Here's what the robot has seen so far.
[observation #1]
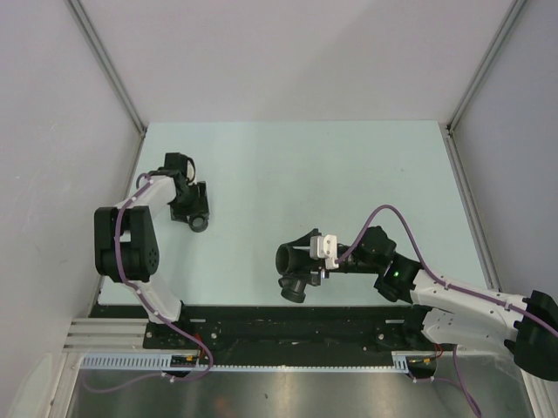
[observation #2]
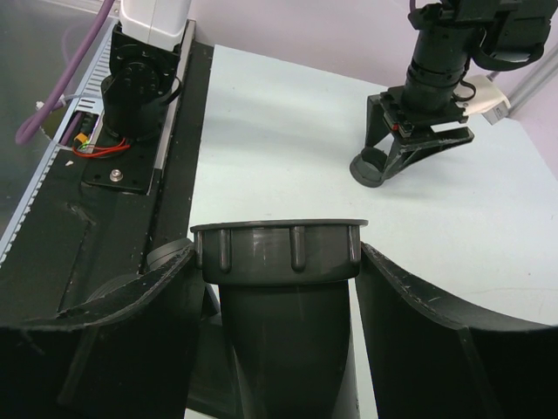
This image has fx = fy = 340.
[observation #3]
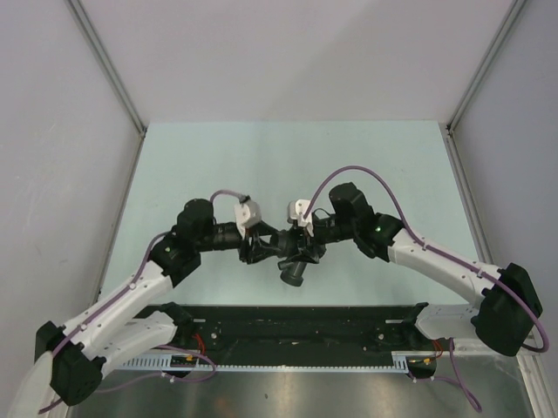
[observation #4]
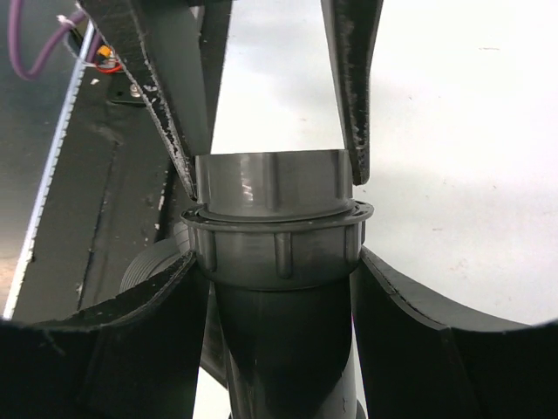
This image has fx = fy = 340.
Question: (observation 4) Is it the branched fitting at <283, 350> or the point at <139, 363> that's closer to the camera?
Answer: the point at <139, 363>

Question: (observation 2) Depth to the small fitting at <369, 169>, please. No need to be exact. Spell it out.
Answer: fifty centimetres

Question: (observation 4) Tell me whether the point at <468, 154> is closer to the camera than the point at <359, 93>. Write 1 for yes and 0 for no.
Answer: 0

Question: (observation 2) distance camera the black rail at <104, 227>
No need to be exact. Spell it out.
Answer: thirty-six centimetres

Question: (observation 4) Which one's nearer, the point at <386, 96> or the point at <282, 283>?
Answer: the point at <282, 283>

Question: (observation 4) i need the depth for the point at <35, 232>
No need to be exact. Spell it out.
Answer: thirty-four centimetres

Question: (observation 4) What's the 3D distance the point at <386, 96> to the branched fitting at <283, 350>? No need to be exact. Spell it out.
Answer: thirty-five centimetres

